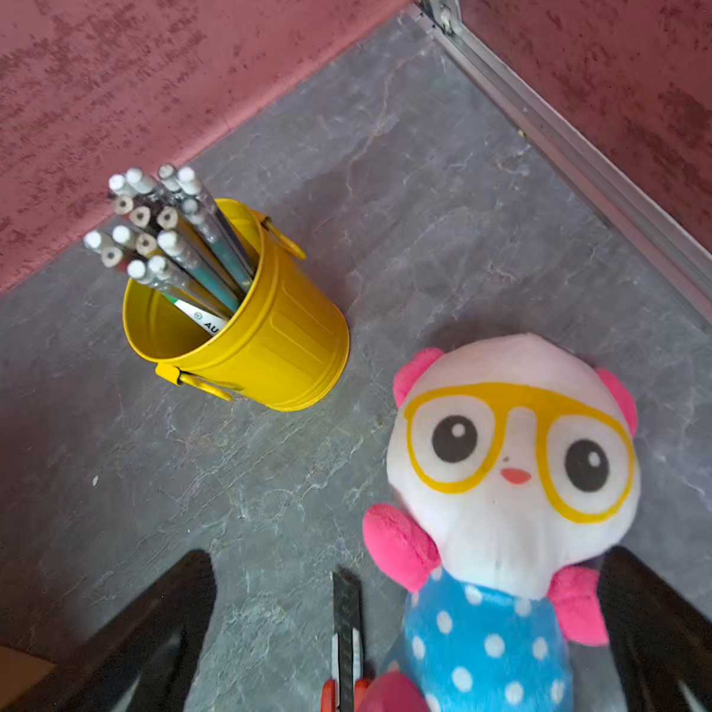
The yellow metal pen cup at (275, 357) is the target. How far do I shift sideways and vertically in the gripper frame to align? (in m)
0.071 m left and 0.025 m down
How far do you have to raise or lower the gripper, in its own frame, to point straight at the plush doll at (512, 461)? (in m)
0.031 m down
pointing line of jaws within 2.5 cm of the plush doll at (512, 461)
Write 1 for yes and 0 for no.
0
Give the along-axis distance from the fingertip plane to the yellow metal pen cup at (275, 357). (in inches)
5.8 in
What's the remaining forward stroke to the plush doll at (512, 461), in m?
0.070 m
